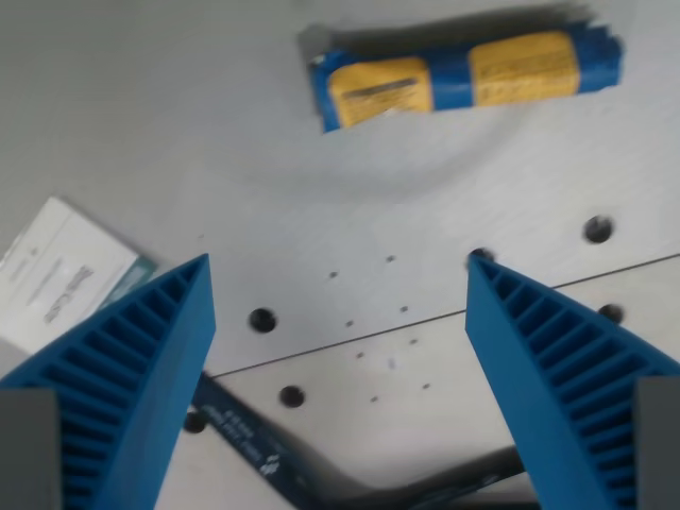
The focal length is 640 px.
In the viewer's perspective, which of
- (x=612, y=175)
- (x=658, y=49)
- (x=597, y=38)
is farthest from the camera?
(x=612, y=175)

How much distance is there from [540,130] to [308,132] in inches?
5.12

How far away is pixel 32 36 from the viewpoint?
33.8 cm

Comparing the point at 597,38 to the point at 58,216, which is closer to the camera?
the point at 597,38

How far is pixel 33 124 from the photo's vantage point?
357 millimetres

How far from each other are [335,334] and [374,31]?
7.35 inches

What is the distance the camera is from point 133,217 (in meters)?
0.381

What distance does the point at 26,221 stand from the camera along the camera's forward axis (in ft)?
1.251

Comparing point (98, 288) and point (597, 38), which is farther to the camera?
point (98, 288)

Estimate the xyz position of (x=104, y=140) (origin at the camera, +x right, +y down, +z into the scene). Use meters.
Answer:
(-0.134, -0.068, 0.362)

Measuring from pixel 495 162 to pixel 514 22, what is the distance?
75mm

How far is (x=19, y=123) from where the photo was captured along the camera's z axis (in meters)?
0.357

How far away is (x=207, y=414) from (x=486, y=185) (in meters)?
0.233

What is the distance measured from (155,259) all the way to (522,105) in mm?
232

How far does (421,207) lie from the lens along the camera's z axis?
0.381 metres

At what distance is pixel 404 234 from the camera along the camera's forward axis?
1.275 ft

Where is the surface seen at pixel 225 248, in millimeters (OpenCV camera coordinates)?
(-72, -8, 390)

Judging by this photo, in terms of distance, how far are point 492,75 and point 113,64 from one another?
19.8 centimetres

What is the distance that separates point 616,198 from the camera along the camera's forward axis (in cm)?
38.1

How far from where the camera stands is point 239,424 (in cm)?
43.3

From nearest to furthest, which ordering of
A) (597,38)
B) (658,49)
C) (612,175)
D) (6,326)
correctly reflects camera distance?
1. (597,38)
2. (658,49)
3. (612,175)
4. (6,326)

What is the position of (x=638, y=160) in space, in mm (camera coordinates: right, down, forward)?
(169, -58, 371)

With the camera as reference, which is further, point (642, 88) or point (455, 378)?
point (455, 378)
